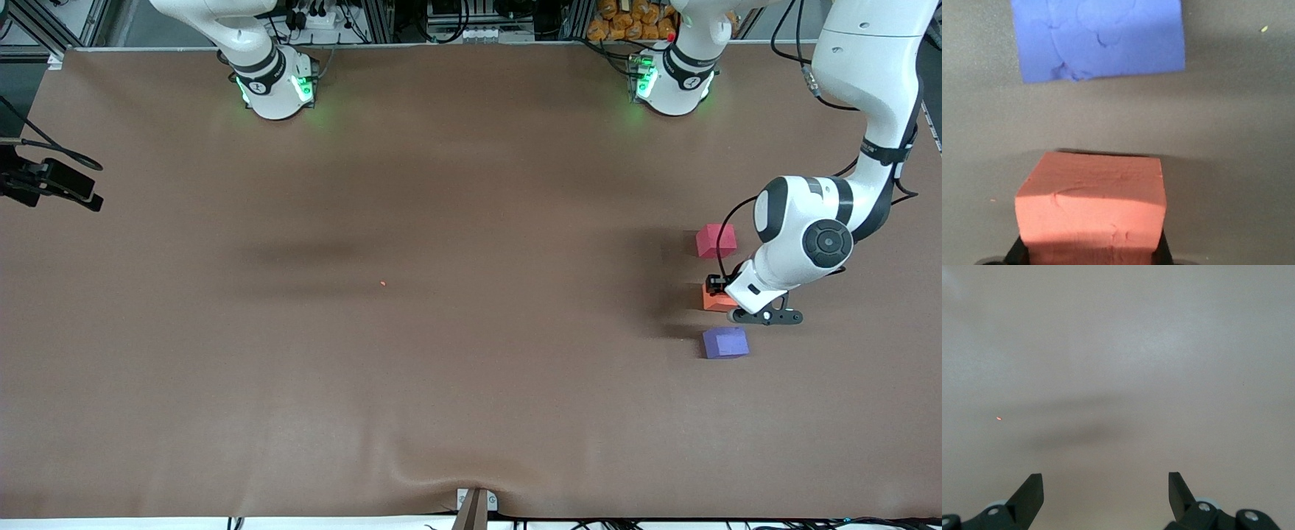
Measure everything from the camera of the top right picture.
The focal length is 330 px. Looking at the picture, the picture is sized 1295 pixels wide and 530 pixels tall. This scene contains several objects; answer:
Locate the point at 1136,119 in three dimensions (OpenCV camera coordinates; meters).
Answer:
(0.010, -0.007, 0.185)

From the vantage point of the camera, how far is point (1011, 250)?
0.131m

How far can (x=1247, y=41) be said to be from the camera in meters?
0.171

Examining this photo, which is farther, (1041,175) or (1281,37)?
(1281,37)

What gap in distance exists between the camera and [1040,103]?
186 millimetres

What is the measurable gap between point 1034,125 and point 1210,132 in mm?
101

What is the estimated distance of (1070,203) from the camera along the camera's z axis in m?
0.125

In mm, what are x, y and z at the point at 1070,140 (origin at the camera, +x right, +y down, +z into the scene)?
(-28, 5, 190)

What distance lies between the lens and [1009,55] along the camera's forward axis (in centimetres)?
18.1

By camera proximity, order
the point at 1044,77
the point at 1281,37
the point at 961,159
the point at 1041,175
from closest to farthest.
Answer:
the point at 1044,77, the point at 1041,175, the point at 1281,37, the point at 961,159

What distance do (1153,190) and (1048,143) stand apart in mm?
81

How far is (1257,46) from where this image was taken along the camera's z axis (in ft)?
0.562

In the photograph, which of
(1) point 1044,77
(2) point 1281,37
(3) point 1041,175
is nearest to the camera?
(1) point 1044,77

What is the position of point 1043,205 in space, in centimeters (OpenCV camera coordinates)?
(-2.9, 2.8, 12.6)

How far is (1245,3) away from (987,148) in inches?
6.48

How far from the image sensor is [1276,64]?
0.566ft

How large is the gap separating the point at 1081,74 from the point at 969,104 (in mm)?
100

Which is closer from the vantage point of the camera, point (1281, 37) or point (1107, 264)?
point (1107, 264)

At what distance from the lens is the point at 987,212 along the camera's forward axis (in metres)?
0.205

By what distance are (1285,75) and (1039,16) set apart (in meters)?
0.130

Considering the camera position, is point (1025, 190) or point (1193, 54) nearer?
point (1025, 190)

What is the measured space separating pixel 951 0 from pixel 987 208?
12.3 centimetres

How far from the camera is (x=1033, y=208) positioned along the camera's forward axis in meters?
0.126
